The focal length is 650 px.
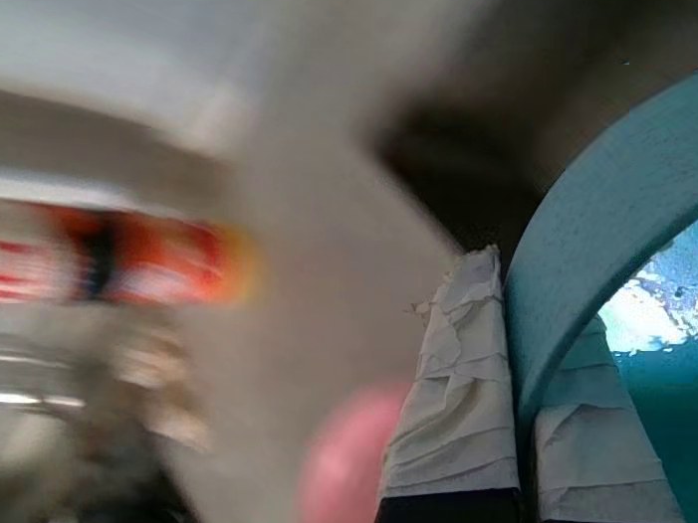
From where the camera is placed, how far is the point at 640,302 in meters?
0.162

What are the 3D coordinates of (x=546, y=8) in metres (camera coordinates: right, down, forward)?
(0.125, -0.160, 0.404)

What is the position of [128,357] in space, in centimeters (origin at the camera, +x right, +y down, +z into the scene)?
(-15.5, 7.0, 48.6)

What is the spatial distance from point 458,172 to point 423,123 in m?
0.056

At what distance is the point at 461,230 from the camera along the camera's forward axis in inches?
15.04

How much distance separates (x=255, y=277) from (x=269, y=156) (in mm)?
82

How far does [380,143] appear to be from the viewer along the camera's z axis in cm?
40.0

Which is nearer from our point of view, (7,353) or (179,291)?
(179,291)

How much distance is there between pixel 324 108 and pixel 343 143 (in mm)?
28

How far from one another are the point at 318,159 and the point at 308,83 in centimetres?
5.1

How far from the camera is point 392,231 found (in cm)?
38.6

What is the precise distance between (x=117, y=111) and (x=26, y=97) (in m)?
0.051

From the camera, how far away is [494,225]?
0.426 meters

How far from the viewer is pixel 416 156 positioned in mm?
423

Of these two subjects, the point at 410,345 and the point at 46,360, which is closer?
the point at 410,345

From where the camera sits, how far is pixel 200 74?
435 mm

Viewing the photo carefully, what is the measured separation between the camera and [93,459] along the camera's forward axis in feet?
1.695

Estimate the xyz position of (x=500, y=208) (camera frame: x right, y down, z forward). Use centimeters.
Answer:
(11.0, -3.8, 46.0)

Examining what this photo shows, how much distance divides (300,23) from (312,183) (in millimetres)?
105

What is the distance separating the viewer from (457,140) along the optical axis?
1.487 feet

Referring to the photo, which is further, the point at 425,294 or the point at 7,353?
the point at 7,353
